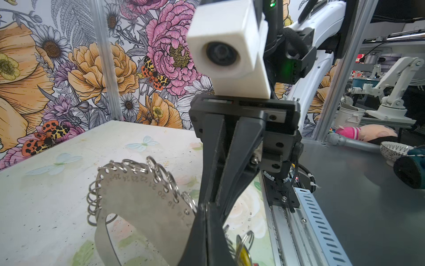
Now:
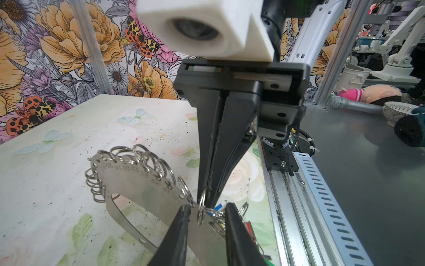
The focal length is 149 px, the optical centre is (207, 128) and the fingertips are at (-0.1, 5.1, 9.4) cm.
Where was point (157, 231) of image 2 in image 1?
[157, 263]
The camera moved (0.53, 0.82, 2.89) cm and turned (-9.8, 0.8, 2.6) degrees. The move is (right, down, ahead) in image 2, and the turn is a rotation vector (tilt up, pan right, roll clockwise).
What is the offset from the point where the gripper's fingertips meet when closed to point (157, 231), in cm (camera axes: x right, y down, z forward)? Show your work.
Same point in image 1: (157, 263)
Lens distortion: small
Corrected for the turn = (157, 263) rotated by (9.8, -0.8, -2.6) degrees = (166, 225)
Parallax in x = 166 - 157 = 9 px, too small to triangulate
Depth by eye ~ 24.3 cm
Right of the camera ~ -8.1 cm
Down from the camera ~ 15.7 cm
From the fingertips = (right, down, depth) - fingertips = (-8.1, 15.7, 24.3) - (-0.1, 5.1, 9.4) = (-8.0, 10.6, 14.9) cm
Would the fingertips close on that exact spot? no
